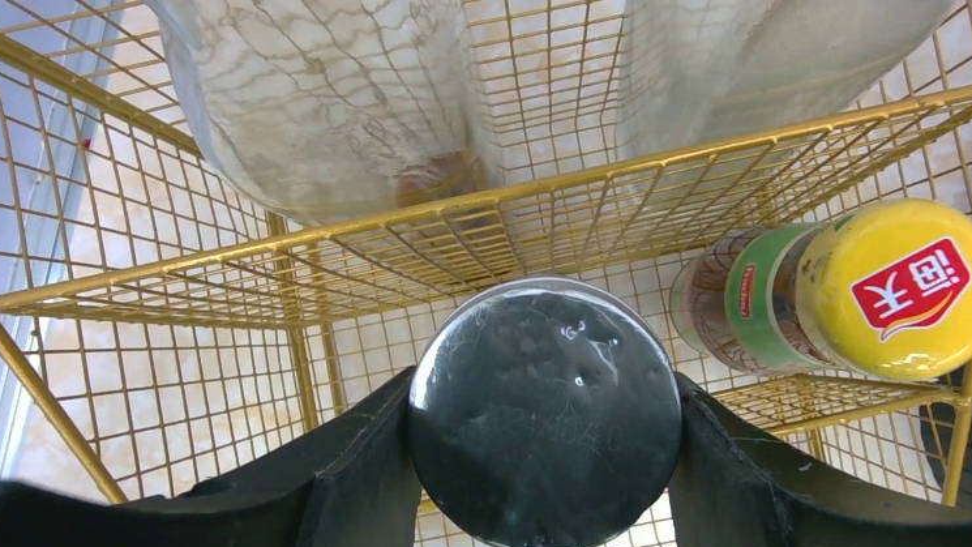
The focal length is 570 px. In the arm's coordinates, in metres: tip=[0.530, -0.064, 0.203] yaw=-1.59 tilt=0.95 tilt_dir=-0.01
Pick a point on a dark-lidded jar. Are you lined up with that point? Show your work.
Dark-lidded jar: pixel (542, 353)
Spot straight below the gripper: (542, 386)
Offset right in the picture ≈ 0.001 m
Offset up in the picture ≈ 0.008 m
Picture right, in the arm's axes = (cos(yaw), sin(yaw)) = (cos(-1.59), sin(-1.59)) = (-0.019, -1.000)
Picture up, in the arm's axes = (-sin(yaw), cos(yaw)) = (1.000, -0.019)
Move = offset right · picture right + offset up · picture up = 0.001 · (-0.019, -1.000) + 0.008 · (1.000, -0.019) = (0.008, -0.001) m
Goal = tip + move = (0.530, -0.064) + (0.008, -0.001) = (0.538, -0.065) m
Distance to move = √(0.008² + (-0.001)²) = 0.008 m
Lined up (within 0.02 m)? 0.008 < 0.02, so yes
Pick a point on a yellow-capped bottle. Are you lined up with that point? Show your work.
Yellow-capped bottle: pixel (893, 294)
Spot straight below the gripper: (542, 386)
Offset right in the picture ≈ 0.062 m
Offset up in the picture ≈ 0.018 m
Picture right, in the arm's axes = (cos(yaw), sin(yaw)) = (cos(-1.59), sin(-1.59)) = (-0.019, -1.000)
Picture up, in the arm's axes = (-sin(yaw), cos(yaw)) = (1.000, -0.019)
Move = offset right · picture right + offset up · picture up = 0.062 · (-0.019, -1.000) + 0.018 · (1.000, -0.019) = (0.017, -0.062) m
Goal = tip + move = (0.530, -0.064) + (0.017, -0.062) = (0.547, -0.126) m
Distance to move = √(0.017² + (-0.062)²) = 0.064 m
Lined up (within 0.02 m)? 0.064 ≥ 0.02, so no
